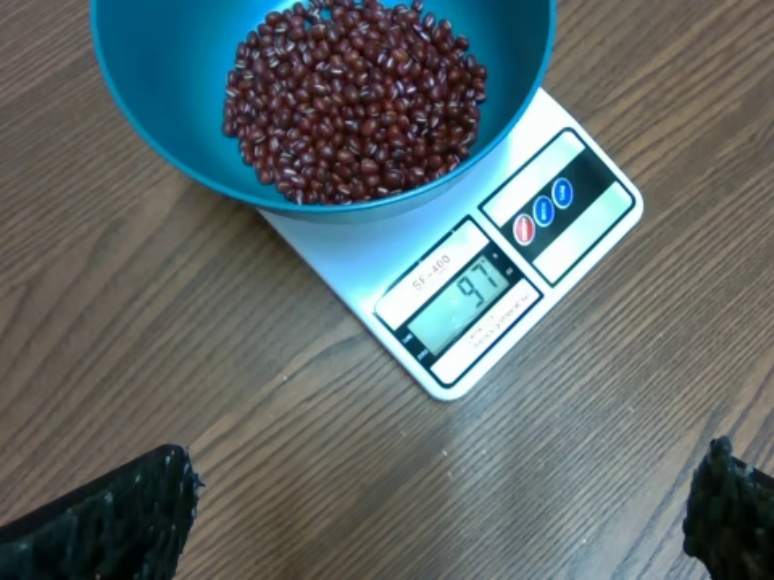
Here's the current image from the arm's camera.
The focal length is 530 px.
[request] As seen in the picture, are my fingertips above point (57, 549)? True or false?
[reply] True
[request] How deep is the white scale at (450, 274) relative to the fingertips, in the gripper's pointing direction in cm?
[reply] Approx. 16.4cm
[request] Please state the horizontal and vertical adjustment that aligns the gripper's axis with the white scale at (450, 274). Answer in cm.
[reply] 0.1cm to the right, 3.4cm down
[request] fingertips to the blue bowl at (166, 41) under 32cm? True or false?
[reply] True
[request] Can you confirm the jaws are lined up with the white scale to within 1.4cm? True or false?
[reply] False
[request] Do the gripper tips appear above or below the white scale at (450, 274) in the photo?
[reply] Below
